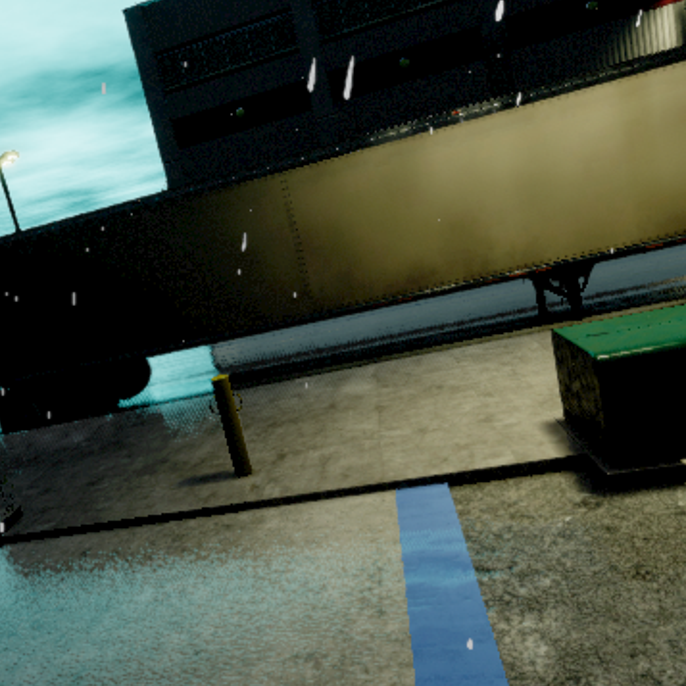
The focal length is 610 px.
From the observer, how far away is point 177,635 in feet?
14.4

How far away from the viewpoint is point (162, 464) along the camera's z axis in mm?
7942

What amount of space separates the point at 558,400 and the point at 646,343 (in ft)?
6.91

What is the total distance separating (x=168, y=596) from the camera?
4.93 meters

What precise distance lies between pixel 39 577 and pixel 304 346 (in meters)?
10.3

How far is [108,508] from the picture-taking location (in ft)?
22.2

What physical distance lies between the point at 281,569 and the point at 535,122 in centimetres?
815

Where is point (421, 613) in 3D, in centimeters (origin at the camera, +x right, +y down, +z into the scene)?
(50, 184, 427)

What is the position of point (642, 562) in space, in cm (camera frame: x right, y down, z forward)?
(199, 151, 458)

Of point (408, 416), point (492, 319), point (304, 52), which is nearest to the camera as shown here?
point (408, 416)

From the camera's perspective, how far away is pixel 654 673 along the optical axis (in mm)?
3595

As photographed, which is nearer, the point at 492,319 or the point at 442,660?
the point at 442,660

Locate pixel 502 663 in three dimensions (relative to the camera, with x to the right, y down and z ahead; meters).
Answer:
(0.91, 1.90, 3.79)

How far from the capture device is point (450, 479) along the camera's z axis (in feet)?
20.2

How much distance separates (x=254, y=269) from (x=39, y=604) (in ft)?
22.5

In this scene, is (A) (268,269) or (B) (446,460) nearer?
(B) (446,460)

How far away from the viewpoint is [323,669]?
3.86m

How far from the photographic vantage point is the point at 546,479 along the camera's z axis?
6.01 m

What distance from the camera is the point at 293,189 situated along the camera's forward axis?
1052cm

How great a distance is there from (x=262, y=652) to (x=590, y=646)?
201cm

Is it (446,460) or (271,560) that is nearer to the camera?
(271,560)

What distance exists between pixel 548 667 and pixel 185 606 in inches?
104

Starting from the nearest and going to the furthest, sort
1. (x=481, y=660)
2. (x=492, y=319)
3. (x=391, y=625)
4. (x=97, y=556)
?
(x=481, y=660)
(x=391, y=625)
(x=97, y=556)
(x=492, y=319)
